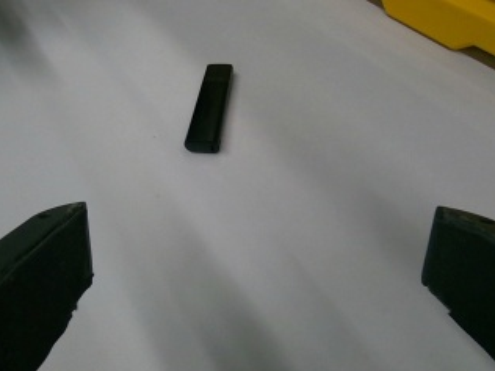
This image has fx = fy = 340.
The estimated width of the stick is 0.6 inches.
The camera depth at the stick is 7.3 inches.
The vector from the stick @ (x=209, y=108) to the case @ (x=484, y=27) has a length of 5.9 inches.
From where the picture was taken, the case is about 7.0 inches away.
